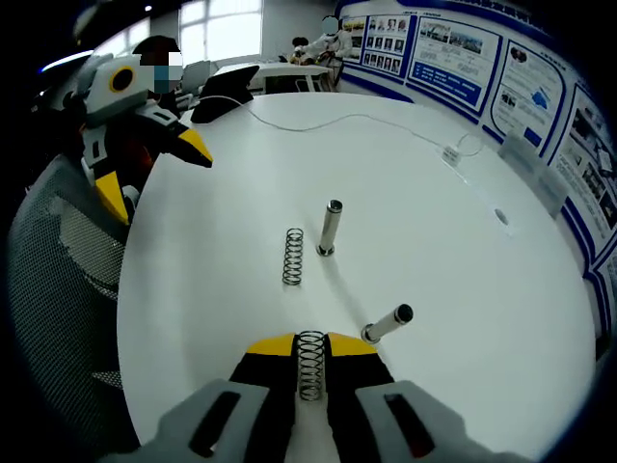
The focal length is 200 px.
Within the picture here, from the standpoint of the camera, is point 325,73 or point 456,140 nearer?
point 456,140

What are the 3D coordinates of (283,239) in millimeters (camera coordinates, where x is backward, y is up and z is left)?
(-195, -1, 27)

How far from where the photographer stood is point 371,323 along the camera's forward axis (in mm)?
150

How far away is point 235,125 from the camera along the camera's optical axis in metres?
0.364

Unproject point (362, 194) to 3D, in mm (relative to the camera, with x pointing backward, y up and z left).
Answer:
(-246, 55, -63)

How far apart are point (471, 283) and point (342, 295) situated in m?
0.159

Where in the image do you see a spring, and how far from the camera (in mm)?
(308, 365), 127 mm

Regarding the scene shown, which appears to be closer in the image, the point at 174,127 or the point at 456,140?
the point at 174,127

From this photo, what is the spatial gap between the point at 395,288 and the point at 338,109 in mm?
495

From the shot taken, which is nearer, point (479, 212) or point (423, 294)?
point (423, 294)

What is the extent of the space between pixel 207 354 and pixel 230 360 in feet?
0.065

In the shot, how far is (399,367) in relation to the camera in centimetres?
12.7

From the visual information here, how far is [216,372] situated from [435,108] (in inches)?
108.23

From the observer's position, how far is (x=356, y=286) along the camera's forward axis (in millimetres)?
170

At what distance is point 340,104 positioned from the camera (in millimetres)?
504

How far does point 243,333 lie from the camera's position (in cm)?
13.8

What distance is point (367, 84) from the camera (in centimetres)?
261.1

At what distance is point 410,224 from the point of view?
222mm
